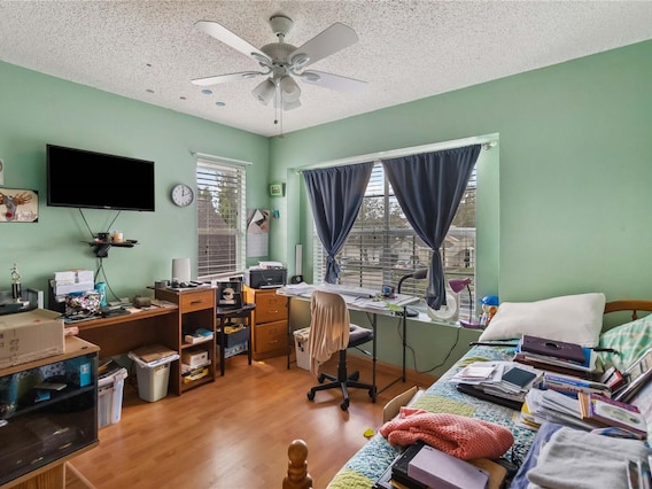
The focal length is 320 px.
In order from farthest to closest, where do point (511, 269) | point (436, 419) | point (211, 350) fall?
point (211, 350)
point (511, 269)
point (436, 419)

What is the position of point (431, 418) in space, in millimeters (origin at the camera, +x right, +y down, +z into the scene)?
(359, 595, 1095)

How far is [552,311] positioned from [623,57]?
1.75m

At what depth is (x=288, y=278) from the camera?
410cm

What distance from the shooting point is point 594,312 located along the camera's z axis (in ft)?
6.65

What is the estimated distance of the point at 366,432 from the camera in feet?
6.81

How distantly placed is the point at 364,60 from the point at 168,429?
3018mm

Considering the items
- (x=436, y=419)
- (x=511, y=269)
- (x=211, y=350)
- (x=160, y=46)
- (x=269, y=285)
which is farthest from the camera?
(x=269, y=285)

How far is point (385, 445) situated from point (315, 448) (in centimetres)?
119

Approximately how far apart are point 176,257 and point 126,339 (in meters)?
0.86

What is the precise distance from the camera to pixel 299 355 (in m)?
3.38

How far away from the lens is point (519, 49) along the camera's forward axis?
2176mm

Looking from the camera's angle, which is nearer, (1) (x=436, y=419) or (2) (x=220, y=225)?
(1) (x=436, y=419)

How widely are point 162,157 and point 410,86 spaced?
2.44 metres

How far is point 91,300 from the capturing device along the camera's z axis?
98.1 inches

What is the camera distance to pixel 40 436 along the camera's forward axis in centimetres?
169

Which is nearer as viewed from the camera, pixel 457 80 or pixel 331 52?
pixel 331 52

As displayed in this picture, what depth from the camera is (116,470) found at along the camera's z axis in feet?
6.28

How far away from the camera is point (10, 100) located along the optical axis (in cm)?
235

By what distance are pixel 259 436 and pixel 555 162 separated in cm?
290

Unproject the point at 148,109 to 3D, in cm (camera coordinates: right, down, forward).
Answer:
(-170, -130, 309)

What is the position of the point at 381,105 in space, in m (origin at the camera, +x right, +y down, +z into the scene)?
(0.55, -1.38, 3.17)
